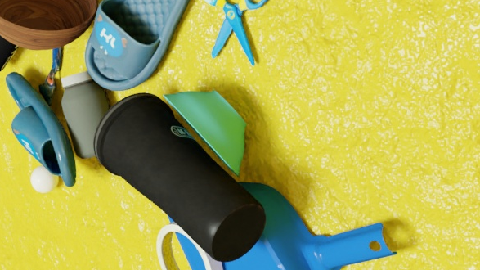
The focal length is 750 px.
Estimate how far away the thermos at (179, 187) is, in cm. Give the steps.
Edge pixels: (109, 109), (250, 250)
Real size across the line of sight ≈ 22.0 cm
Size in pixels = √((250 − 109)² + (250 − 109)²) = 199 px
Depth = focal length × real size ÷ size in pixels = 750 × 22.0 ÷ 199 = 82.9 cm
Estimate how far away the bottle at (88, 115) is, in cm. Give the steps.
Edge pixels: (68, 75), (95, 157)
Real size across the line of sight ≈ 11.3 cm
Size in pixels = √((95 − 68)² + (157 − 75)²) = 86 px
Depth = focal length × real size ÷ size in pixels = 750 × 11.3 ÷ 86 = 98.5 cm
